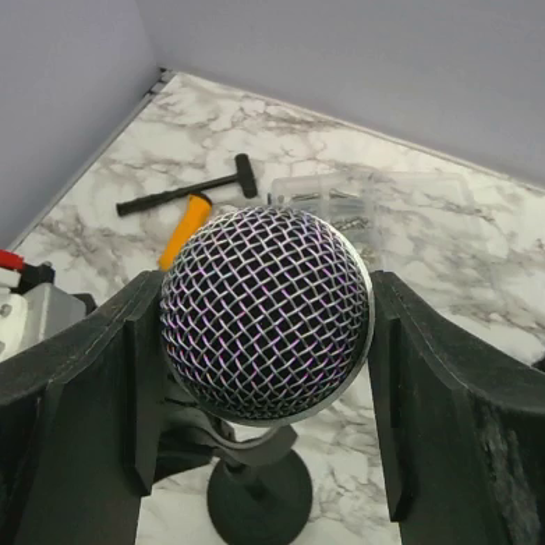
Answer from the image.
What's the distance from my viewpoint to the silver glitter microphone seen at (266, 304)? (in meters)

0.114 meters

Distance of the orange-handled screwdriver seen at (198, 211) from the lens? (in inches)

29.9 inches

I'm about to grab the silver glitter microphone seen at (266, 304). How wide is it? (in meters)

0.047 meters

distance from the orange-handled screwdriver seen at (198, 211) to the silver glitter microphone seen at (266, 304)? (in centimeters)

65.7 centimeters

